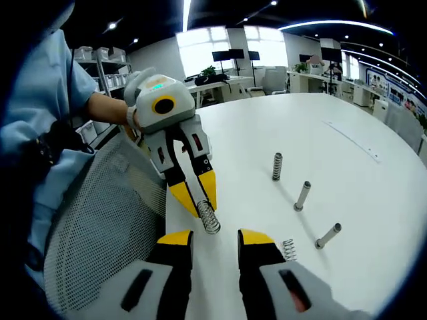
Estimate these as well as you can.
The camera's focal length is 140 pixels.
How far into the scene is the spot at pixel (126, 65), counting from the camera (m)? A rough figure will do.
2.10 m
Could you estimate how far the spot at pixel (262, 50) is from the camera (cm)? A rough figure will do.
335 cm
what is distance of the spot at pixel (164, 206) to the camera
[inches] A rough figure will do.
13 in
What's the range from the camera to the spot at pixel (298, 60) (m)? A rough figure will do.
3.48 m
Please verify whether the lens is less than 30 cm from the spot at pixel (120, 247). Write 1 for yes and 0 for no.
1
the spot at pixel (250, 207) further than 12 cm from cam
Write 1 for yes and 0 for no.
1
